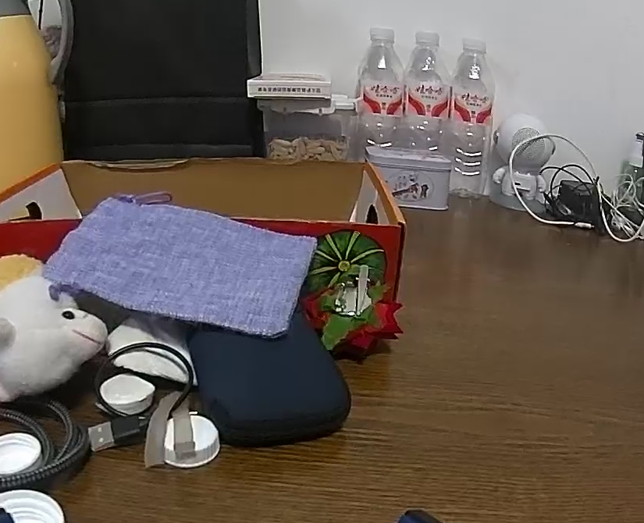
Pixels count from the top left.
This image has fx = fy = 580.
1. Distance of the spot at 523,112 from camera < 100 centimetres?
Yes.
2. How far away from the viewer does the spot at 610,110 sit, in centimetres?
Around 79 centimetres.
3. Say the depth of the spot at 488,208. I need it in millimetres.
Close to 755 millimetres.
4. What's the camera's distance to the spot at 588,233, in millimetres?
Its depth is about 704 millimetres.
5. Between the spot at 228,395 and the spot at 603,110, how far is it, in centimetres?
Around 77 centimetres, point to point.
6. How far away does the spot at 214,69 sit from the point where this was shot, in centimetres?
Close to 69 centimetres.
